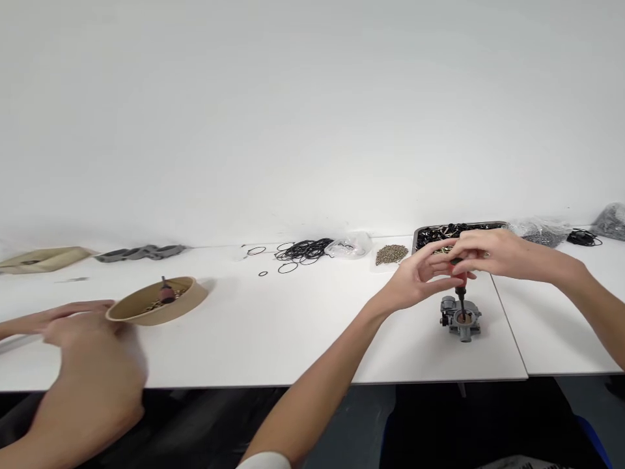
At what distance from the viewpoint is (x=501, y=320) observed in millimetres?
287

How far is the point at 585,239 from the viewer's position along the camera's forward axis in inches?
12.13

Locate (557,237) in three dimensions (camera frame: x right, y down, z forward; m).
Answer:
(0.590, 0.010, 0.325)

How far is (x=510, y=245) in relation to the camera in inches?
5.69

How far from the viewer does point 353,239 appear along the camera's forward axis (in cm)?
70.7

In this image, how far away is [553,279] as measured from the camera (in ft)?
0.40

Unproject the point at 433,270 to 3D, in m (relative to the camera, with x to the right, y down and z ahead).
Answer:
(0.151, 0.069, 0.258)

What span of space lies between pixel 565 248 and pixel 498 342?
1.332ft

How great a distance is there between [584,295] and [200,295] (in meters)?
0.84

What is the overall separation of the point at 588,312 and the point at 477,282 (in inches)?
11.33

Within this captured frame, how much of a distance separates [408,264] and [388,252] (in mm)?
398

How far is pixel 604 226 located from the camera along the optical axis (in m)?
0.29

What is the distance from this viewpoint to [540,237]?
0.35 meters

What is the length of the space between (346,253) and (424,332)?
377 millimetres

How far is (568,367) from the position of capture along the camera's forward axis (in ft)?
0.57

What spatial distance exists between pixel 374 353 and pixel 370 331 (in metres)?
0.17

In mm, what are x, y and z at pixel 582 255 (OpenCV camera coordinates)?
(648, 78, 290)

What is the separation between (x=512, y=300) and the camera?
11.91 inches
